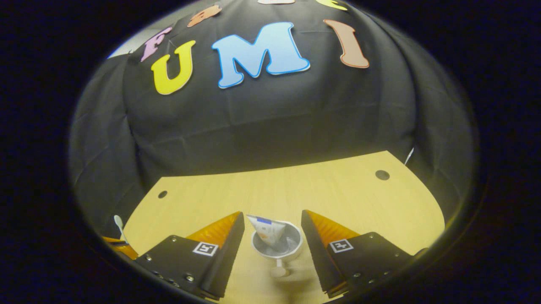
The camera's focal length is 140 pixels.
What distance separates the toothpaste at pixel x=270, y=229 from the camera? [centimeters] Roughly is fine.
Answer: approx. 14 cm
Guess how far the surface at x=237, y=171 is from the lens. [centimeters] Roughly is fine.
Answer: approx. 61 cm
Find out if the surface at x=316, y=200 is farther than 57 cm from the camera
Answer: nope
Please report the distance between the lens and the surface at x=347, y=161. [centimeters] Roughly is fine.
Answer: approx. 47 cm
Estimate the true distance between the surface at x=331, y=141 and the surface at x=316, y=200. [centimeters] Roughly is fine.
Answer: approx. 30 cm
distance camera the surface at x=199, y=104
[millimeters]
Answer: approx. 488 mm
